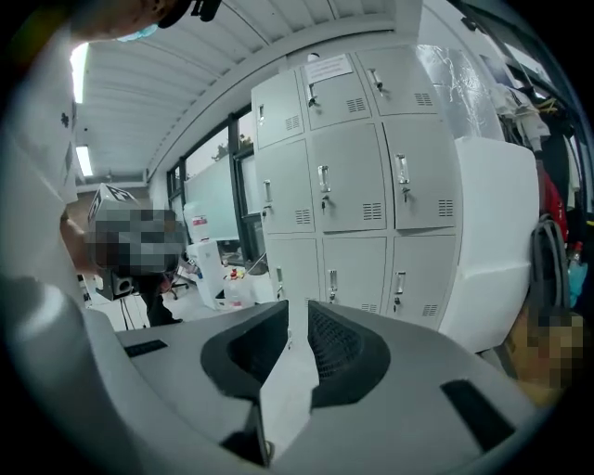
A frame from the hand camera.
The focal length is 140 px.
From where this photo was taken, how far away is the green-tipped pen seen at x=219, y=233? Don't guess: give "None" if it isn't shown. None
Determine whether the spot at pixel x=326, y=223 is positioned farther from the camera than the lockers seen at x=354, y=186. Don't guess: give "None" if it isn't shown. Yes.
how far away is the spot at pixel x=359, y=204 from the camera in this shot ~511 millimetres.
